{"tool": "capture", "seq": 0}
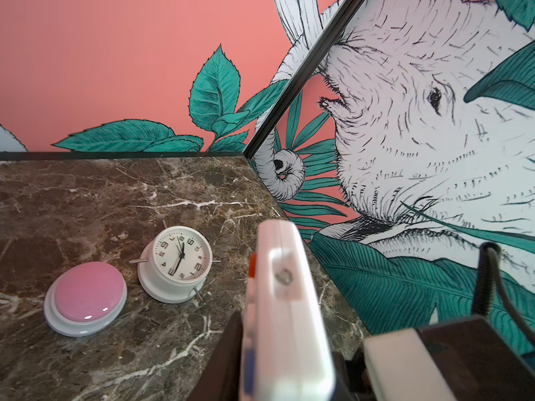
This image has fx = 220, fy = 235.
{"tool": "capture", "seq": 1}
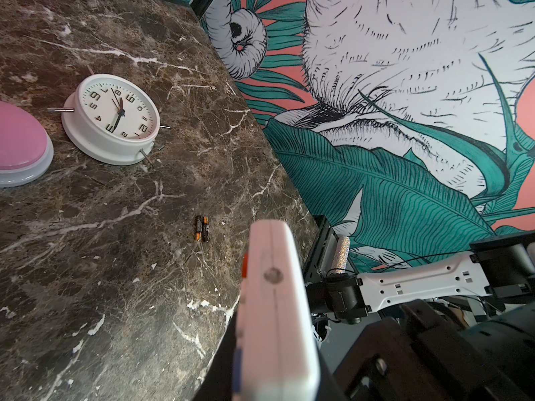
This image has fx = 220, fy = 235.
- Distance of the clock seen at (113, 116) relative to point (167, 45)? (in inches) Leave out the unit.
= 11.0
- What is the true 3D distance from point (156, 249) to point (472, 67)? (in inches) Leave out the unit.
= 27.7
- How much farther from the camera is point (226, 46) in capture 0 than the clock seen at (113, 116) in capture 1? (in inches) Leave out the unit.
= 7.1
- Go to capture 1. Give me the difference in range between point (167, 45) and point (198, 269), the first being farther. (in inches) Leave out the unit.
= 4.4
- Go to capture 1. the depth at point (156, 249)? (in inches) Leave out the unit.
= 13.2
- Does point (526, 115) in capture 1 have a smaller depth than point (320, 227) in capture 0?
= yes
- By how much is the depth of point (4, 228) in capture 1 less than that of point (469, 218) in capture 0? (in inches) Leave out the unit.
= 11.4
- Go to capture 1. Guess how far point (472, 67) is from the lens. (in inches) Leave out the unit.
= 18.8
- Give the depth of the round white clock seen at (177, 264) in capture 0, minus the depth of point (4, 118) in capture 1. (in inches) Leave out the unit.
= 5.6
